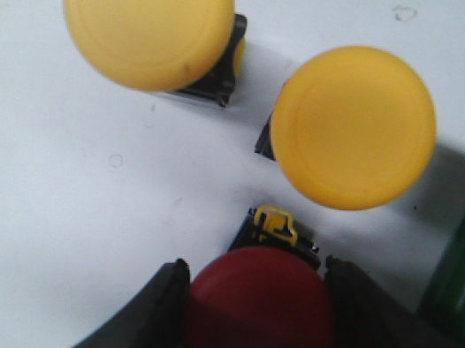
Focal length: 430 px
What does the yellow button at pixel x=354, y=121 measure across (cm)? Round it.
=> About 4 centimeters
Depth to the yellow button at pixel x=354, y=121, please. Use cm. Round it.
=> About 10 centimeters
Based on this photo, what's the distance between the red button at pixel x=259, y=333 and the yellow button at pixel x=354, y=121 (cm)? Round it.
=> About 6 centimeters
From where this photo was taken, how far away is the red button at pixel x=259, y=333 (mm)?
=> About 107 millimeters
